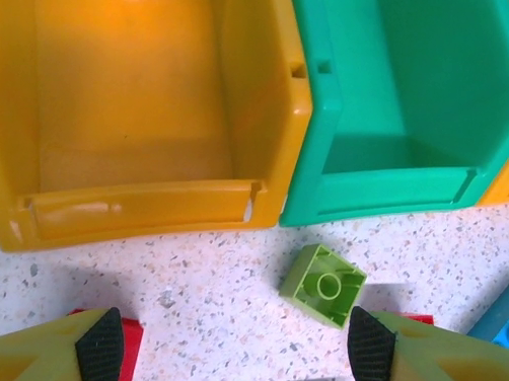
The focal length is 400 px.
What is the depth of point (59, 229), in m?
0.159
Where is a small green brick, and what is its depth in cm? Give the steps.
Location: (322, 285)
Opposite edges: (292, 266), (354, 302)
Apparent span = sqrt((354 - 292)**2 + (302 - 266)**2) = 72 px
True span ~ 3.6 cm
Depth = focal length * true span / apparent span = 400 * 3.6 / 72 = 20.0 cm
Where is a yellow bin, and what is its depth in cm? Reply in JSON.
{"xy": [133, 100], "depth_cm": 21.2}
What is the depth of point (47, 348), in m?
0.070
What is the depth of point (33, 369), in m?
0.063
